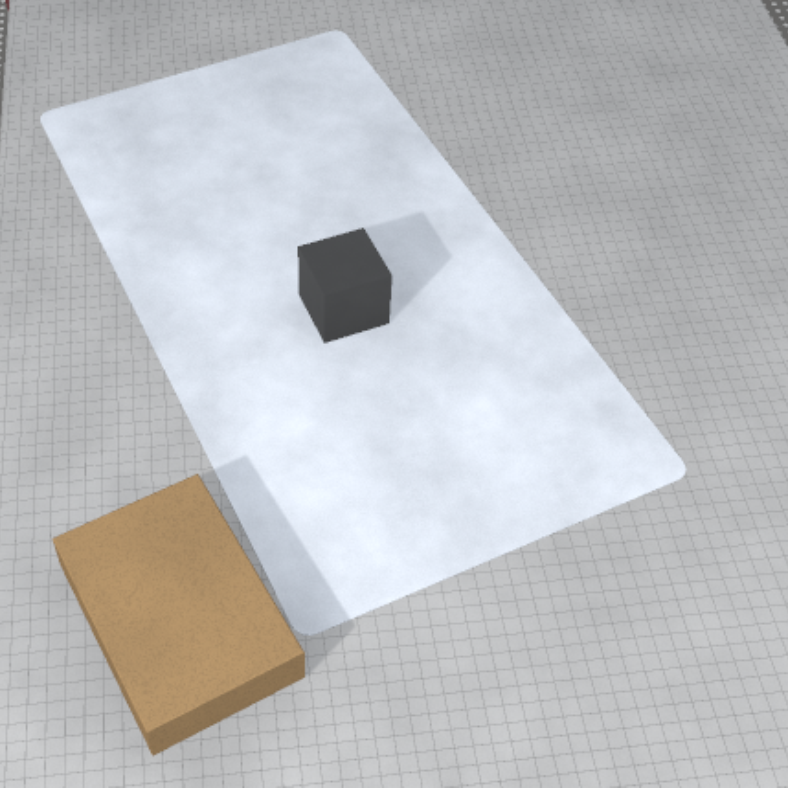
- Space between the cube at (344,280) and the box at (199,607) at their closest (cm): 12
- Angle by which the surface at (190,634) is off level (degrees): 0
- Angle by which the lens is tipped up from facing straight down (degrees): 38
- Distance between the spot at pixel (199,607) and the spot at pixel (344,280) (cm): 20
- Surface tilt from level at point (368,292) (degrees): 89
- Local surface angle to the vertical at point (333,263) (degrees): 90
